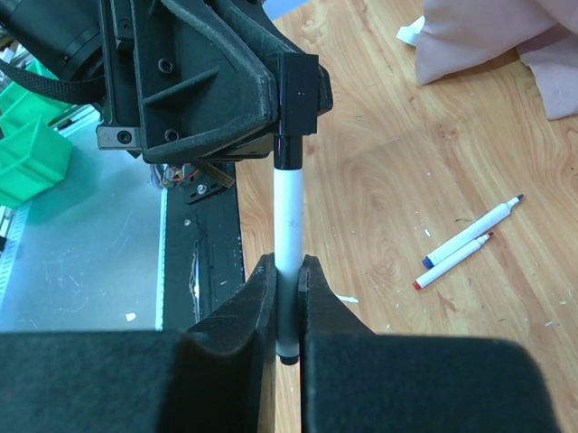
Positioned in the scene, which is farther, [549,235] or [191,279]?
[191,279]

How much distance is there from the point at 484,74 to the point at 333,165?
8.08 inches

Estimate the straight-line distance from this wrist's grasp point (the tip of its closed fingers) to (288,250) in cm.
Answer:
2.7

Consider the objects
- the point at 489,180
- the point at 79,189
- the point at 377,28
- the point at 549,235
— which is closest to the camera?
the point at 549,235

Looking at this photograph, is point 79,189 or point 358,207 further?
point 79,189

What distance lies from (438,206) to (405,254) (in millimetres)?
61

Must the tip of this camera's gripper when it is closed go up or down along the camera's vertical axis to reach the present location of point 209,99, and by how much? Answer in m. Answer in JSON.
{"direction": "up", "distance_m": 0.062}

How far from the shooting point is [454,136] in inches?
16.46

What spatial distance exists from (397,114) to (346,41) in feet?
0.615

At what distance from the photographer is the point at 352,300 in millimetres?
385

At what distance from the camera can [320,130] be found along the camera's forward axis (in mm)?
520

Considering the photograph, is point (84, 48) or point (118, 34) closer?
point (118, 34)

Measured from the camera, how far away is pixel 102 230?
635 millimetres

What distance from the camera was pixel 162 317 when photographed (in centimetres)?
48.6

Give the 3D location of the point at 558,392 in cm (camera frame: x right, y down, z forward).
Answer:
(20.0, 13.1, 27.5)

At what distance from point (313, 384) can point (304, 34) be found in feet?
2.262

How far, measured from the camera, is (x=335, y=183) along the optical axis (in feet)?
1.524

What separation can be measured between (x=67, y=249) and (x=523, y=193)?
26.12 inches

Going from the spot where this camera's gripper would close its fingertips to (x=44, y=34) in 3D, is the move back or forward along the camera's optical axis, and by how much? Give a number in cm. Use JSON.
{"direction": "forward", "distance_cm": 6.6}

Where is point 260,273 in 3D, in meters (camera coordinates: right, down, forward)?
(-0.009, 0.018, 0.120)

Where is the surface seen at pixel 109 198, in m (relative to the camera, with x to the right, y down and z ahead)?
(-0.301, -0.031, 0.669)

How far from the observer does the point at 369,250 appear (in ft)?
1.319

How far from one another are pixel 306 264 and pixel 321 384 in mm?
97

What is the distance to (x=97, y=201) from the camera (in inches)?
26.87

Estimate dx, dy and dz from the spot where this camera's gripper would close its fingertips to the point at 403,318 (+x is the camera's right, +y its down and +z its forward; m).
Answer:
(0.104, 0.076, 0.204)

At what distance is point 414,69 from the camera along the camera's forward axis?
0.494m

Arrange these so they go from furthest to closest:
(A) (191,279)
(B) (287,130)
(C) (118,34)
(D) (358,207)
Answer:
(A) (191,279) > (D) (358,207) > (C) (118,34) > (B) (287,130)
